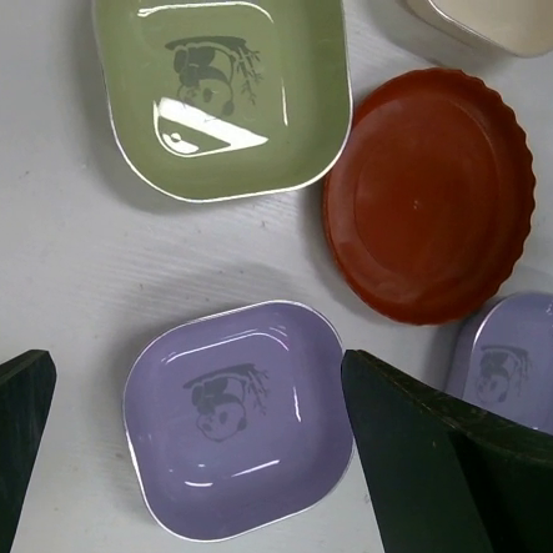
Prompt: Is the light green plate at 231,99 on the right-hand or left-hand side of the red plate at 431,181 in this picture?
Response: Left

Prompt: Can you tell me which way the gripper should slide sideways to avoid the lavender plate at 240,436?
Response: Left

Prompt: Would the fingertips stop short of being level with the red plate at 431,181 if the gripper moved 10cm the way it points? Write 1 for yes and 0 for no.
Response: 1

